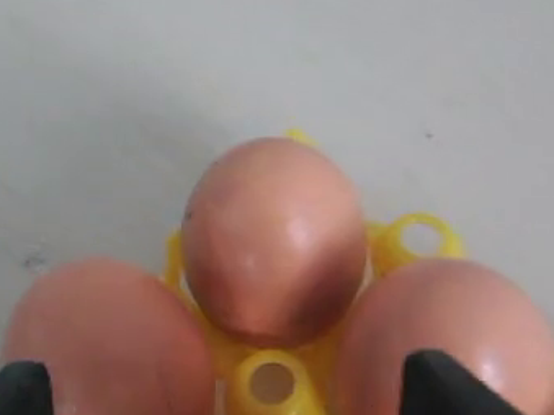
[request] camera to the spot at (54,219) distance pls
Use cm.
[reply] Roughly 25.3 cm.
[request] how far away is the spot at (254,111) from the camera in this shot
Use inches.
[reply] Roughly 10.5 in.
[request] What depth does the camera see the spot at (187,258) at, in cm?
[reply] Roughly 17.6 cm.
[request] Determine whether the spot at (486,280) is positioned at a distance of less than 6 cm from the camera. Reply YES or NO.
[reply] NO.
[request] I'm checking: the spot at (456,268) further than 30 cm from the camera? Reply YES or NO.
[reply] NO.
